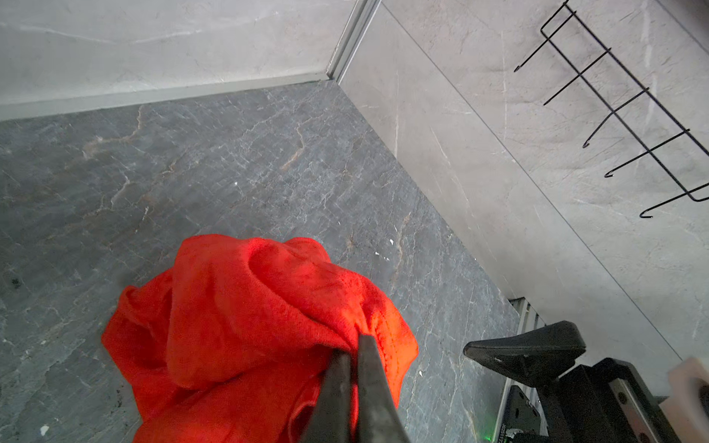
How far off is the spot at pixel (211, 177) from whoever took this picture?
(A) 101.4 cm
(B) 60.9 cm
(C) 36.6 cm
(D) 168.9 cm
C
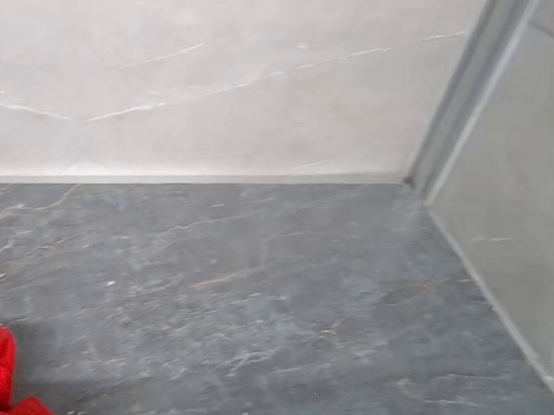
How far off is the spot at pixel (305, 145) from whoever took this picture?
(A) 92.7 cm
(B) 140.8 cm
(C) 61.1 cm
C
